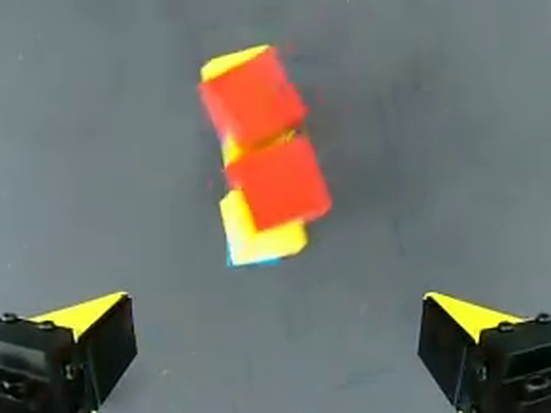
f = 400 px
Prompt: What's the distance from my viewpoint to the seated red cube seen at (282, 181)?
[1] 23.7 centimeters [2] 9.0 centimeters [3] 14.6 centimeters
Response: 3

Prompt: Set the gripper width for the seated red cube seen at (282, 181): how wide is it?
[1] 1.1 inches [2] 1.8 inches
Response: 1

